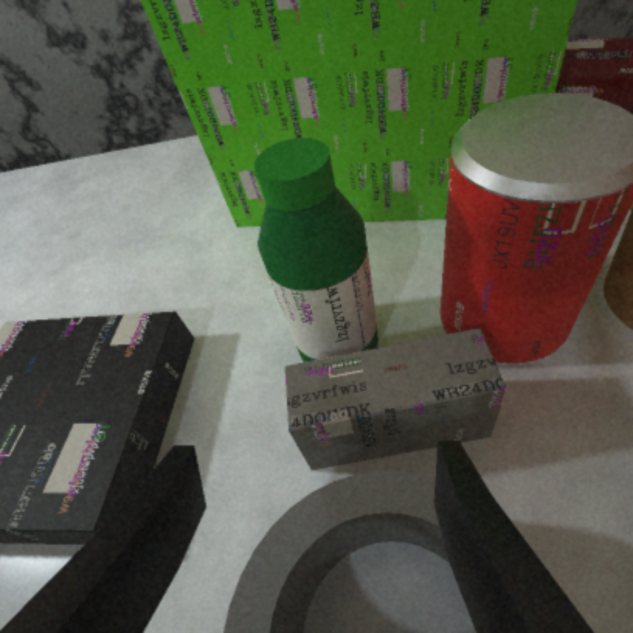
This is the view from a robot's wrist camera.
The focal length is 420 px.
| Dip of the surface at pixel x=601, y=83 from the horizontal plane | 74 deg |
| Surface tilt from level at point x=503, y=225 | 90 deg |
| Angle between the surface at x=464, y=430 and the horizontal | 90 deg |
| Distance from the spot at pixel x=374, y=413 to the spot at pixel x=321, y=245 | 3 inches |
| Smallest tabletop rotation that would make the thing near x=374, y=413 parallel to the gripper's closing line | 8 deg |
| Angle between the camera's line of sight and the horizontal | 47 deg |
